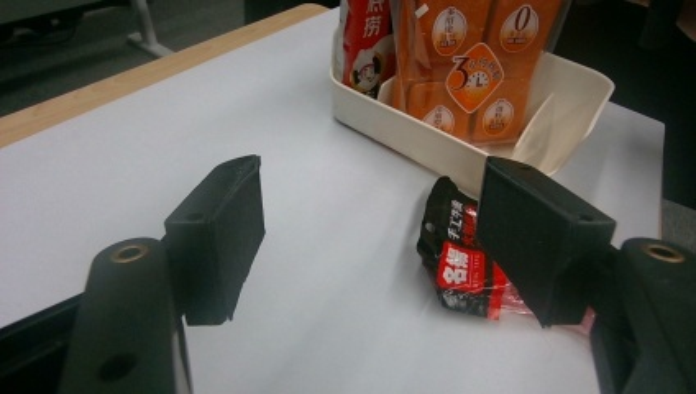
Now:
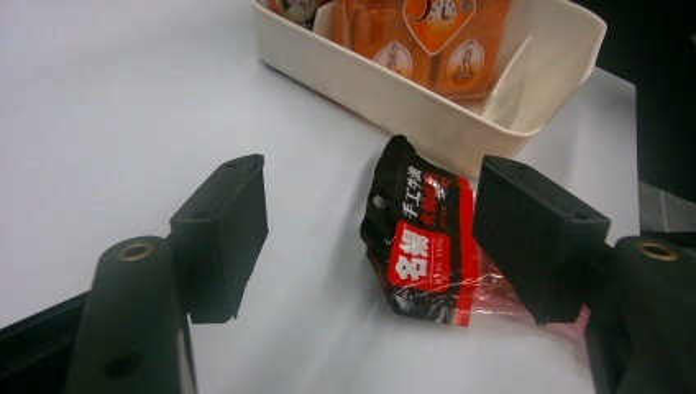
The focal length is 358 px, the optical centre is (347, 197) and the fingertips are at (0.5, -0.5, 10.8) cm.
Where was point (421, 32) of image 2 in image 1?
[460, 96]
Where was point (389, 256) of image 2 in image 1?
[438, 266]
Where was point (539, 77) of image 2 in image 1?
[563, 124]
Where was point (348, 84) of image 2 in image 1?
[403, 137]
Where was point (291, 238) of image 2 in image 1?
[362, 254]
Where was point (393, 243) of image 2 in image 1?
[441, 257]
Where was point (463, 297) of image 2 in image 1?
[494, 298]
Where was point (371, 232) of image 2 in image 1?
[425, 248]
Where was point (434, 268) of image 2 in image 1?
[472, 276]
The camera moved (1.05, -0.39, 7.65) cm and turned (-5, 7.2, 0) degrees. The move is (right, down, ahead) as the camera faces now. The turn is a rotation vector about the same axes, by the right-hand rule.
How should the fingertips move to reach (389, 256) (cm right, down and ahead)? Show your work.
In image 1: (438, 266)
Lens distortion: small
Corrected for the turn = (438, 266) rotated by (5, -7.2, 0) degrees = (390, 233)
Parallax in y = 233 - 256 = -23 px
Pixels from centre = 233 - 197 = 36 px
Depth = (focal length * move down - pixels from centre * move ahead) / parallax = (358 * (-0.39) - 36 * 7.65) / (-23) = (-139.62 - 275.4) / (-23) = -415.02 / (-23) = 18.0 cm
Right of the camera = (x - centre x) * depth / focal length = (389 - 347) * 18.0 / 358 = 2.1 cm
Down from the camera = (y - centre y) * depth / focal length = (256 - 197) * 18.0 / 358 = 3.0 cm
Offset = (right, down, depth) - fingertips = (2.1, 3.0, 18.0) - (0.5, -0.5, 10.8) = (1.6, 3.5, 7.2) cm
Would the fingertips close on that exact spot? no
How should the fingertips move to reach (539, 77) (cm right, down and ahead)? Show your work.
In image 1: (563, 124)
Lens distortion: small
Corrected for the turn = (563, 124) rotated by (5, -7.2, 0) degrees = (509, 97)
Parallax in x = 509 - 539 = -30 px
Pixels from centre = 509 - 347 = 162 px
Depth = (focal length * move right - pixels from centre * move ahead) / parallax = (358 * 1.05 - 162 * 7.65) / (-30) = (375.9 - 1239.3) / (-30) = -863.4 / (-30) = 28.8 cm
Right of the camera: about 15.6 cm
Down from the camera: about -9.7 cm
Offset = (right, down, depth) - fingertips = (15.6, -9.7, 28.8) - (0.5, -0.5, 10.8) = (15.1, -9.2, 18.0) cm
Would the fingertips close on that exact spot? no
